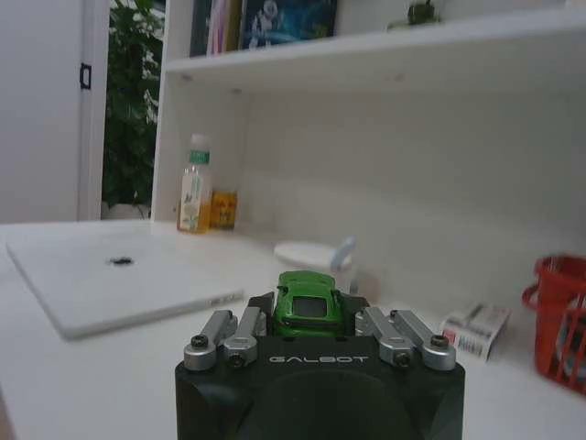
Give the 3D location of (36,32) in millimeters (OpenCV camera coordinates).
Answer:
(-1169, -885, 1647)

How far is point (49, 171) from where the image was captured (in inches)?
71.76

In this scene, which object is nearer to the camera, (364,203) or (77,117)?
(364,203)

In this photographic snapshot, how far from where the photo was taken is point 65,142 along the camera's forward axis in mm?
1834

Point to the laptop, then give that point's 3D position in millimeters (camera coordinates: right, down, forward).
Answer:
[110, 279], at (-220, 70, 441)

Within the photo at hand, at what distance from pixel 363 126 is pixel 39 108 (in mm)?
1758

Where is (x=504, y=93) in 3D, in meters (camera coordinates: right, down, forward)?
(0.308, -0.185, 0.503)

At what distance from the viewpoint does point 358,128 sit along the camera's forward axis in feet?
2.27

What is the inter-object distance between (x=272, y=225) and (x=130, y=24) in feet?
7.26

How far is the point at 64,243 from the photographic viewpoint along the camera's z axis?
548 mm

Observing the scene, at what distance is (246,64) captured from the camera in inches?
22.56

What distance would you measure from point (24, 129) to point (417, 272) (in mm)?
1940

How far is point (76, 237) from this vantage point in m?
0.59

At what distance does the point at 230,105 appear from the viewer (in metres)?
0.87

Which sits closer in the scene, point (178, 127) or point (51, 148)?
point (178, 127)

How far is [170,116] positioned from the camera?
0.77 meters

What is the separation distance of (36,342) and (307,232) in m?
0.56

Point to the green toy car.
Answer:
(309, 302)

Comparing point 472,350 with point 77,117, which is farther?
point 77,117
